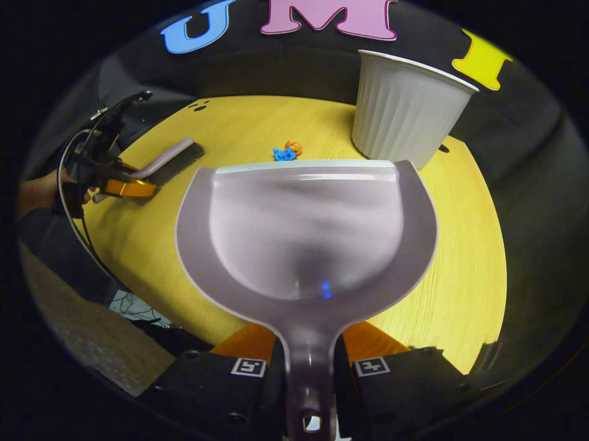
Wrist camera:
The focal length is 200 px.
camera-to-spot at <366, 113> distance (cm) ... 27.3
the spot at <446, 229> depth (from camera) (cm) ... 25.9
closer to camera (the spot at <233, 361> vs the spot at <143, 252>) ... spot at <233, 361>
